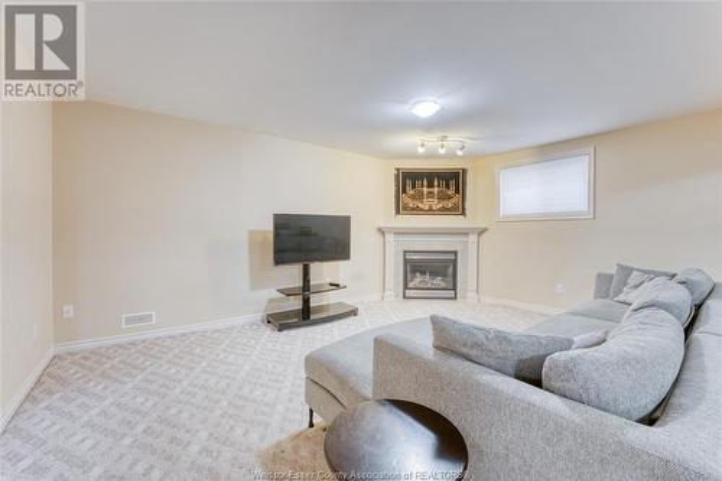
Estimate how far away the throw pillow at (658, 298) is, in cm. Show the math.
Opposite edges: (634, 294), (692, 310)
True size ≈ 32.2 cm
Apparent size = √((692 - 634)² + (310 - 294)²) = 60 px
Focal length ≈ 330 px
Distance = focal length · true size / apparent size = 330 · 32.2 / 60 = 177.1 cm
